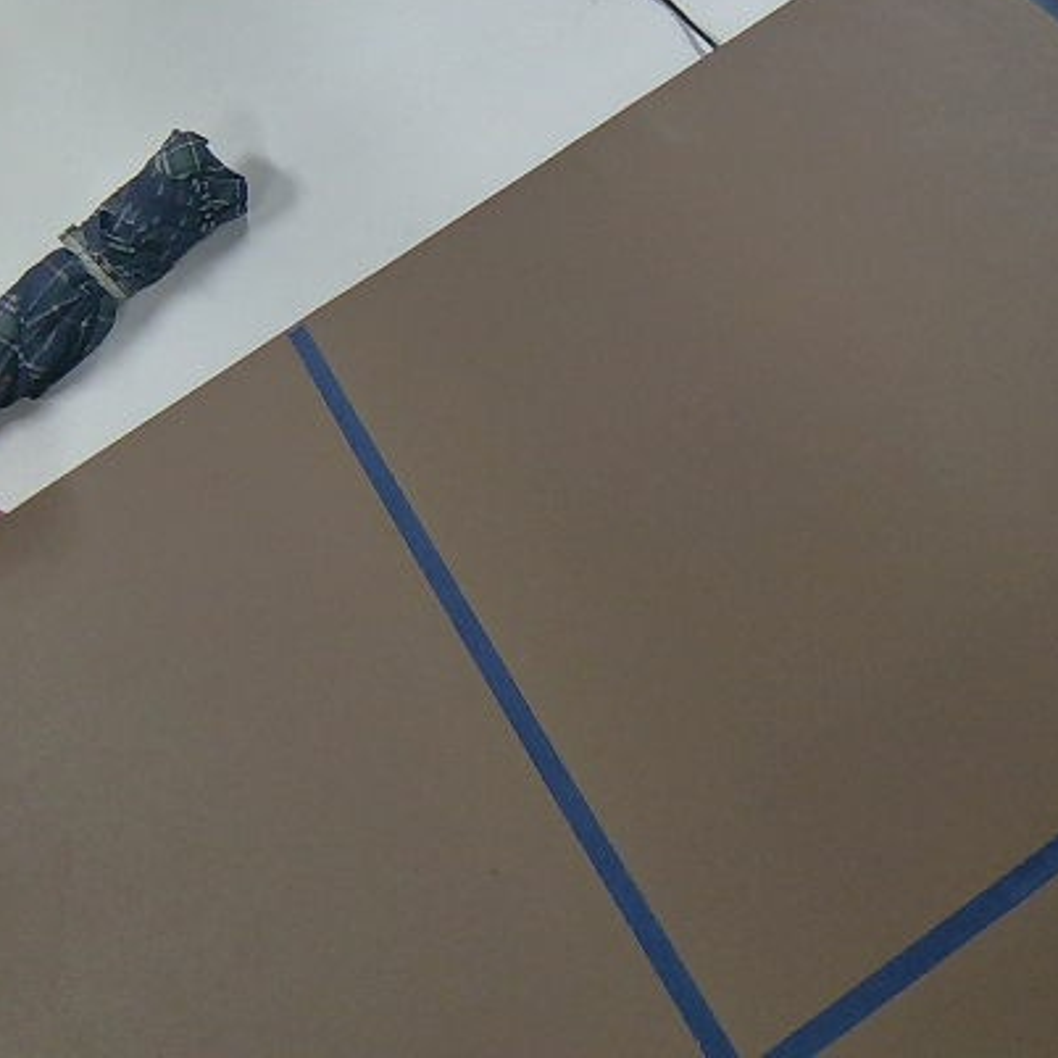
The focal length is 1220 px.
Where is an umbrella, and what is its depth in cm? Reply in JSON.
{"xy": [56, 314], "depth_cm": 74.2}
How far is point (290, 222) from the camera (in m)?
0.786
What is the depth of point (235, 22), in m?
0.882
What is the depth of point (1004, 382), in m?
0.524
